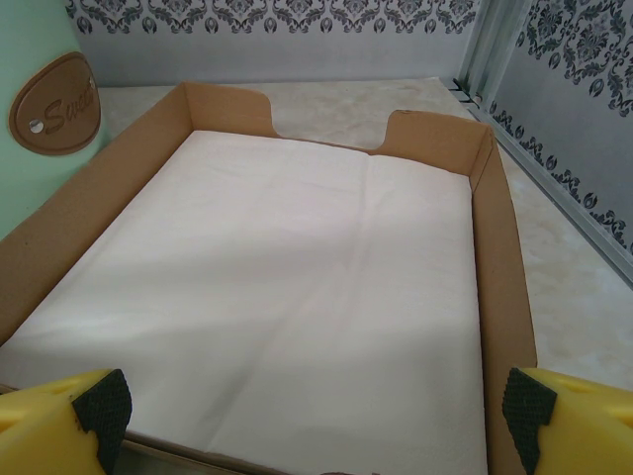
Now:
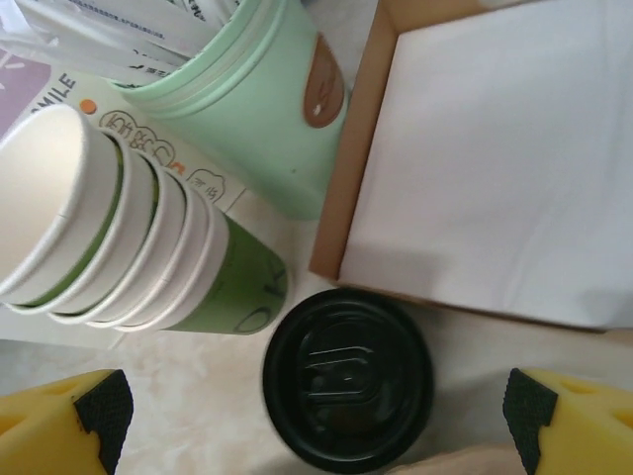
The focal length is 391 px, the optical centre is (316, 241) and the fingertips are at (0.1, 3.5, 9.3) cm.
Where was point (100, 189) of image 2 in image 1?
out of view
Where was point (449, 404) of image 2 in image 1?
out of view
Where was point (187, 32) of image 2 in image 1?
out of view
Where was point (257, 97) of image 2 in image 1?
out of view
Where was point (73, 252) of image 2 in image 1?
out of view
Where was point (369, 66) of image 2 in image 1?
[143, 133]
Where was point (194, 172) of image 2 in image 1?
out of view
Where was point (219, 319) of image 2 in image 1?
out of view
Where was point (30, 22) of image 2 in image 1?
out of view
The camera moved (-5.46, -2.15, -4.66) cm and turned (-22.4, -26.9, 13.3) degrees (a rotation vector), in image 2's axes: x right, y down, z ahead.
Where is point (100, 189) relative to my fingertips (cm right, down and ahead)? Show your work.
In image 1: out of view, so can't triangulate
Depth by eye: about 14.7 cm
Right of the camera = (x - centre x) * depth / focal length = (100 - 316) * 14.7 / 391 = -8.1 cm
Down from the camera = (y - centre y) * depth / focal length = (189 - 241) * 14.7 / 391 = -2.0 cm
Offset = (right, down, depth) - fingertips = (-8.1, -2.0, 14.7) - (0.1, 3.5, 9.3) = (-8.2, -5.5, 5.4) cm
Would the fingertips close on that exact spot? no
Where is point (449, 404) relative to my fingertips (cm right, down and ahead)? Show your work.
In image 1: out of view, so can't triangulate
Depth by eye: about 21.6 cm
Right of the camera = (x - centre x) * depth / focal length = (449 - 316) * 21.6 / 391 = 7.3 cm
Down from the camera = (y - centre y) * depth / focal length = (404 - 241) * 21.6 / 391 = 9.0 cm
Offset = (right, down, depth) - fingertips = (7.3, 9.0, 21.6) - (0.1, 3.5, 9.3) = (7.2, 5.5, 12.3) cm
Would the fingertips close on that exact spot? no
